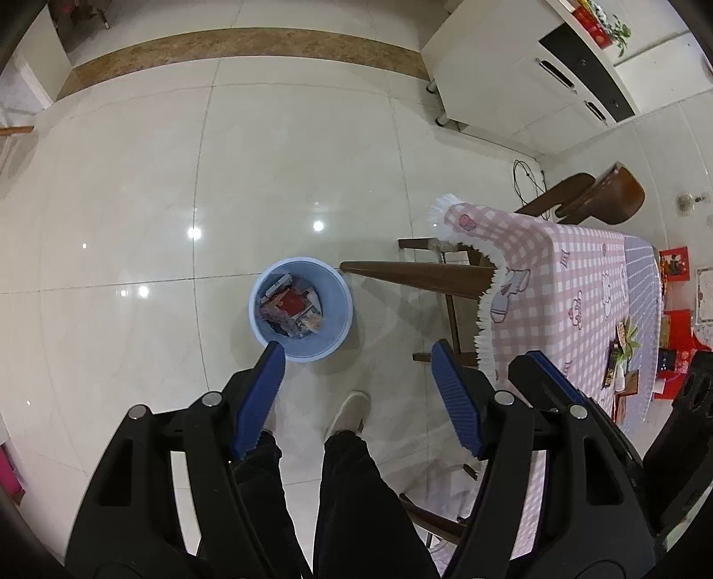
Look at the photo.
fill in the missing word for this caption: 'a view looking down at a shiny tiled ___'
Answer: floor
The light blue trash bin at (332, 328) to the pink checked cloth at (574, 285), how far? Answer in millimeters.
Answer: 571
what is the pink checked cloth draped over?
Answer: a table
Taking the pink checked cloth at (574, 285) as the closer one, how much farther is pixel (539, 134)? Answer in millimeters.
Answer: 827
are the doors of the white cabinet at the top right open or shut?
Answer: the cabinet doors are shut.
